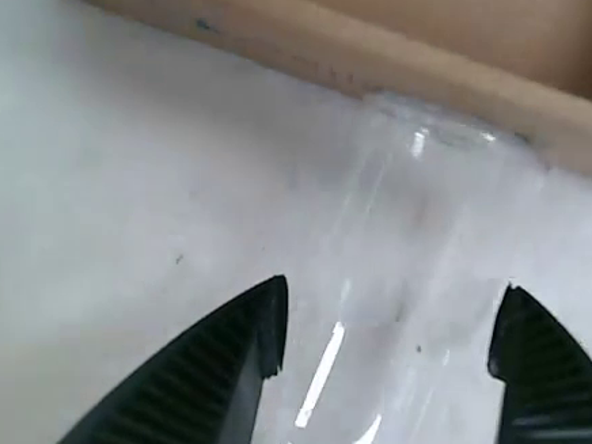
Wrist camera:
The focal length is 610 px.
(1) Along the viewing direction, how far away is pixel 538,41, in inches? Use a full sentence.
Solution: The camera sees pixel 538,41 at a depth of 6.2 inches.
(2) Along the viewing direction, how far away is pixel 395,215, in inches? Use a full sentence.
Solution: The camera sees pixel 395,215 at a depth of 6.1 inches.
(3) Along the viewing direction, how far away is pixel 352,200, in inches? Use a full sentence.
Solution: The camera sees pixel 352,200 at a depth of 6.1 inches.
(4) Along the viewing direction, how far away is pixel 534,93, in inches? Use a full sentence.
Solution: The camera sees pixel 534,93 at a depth of 3.9 inches.
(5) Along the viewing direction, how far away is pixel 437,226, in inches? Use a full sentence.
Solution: The camera sees pixel 437,226 at a depth of 6.0 inches.
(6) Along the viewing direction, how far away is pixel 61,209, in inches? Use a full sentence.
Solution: The camera sees pixel 61,209 at a depth of 6.4 inches.
